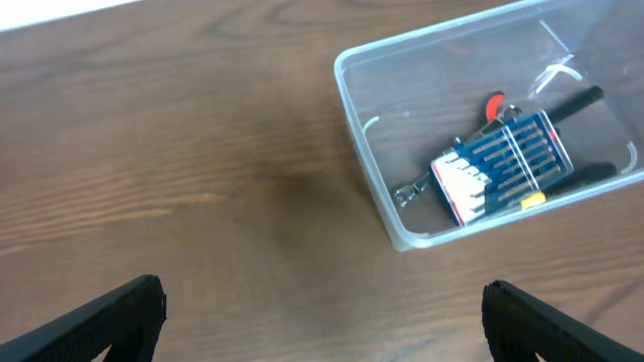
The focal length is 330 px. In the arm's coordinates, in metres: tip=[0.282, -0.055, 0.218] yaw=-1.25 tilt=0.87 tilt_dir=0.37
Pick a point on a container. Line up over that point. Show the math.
Container: at (535, 49)
Where the gripper would land: (337, 315)
Error right in the image ≈ 0.244 m
Error up in the image ≈ 0.298 m
Image right, in the arm's axes = (cos(yaw), sin(yaw)) = (cos(-1.25), sin(-1.25)) = (0.315, -0.949)
Image up, in the arm's axes = (-sin(yaw), cos(yaw)) = (0.949, 0.315)
Move = error right · image right + error up · image up = 0.244 · (0.315, -0.949) + 0.298 · (0.949, 0.315) = (0.360, -0.138) m
Target = tip + move = (0.282, -0.055) + (0.360, -0.138) = (0.642, -0.193) m
Length of the move = √(0.360² + (-0.138)²) = 0.386 m
Lined up to begin with (within 0.02 m)? 0.386 ≥ 0.02, so no
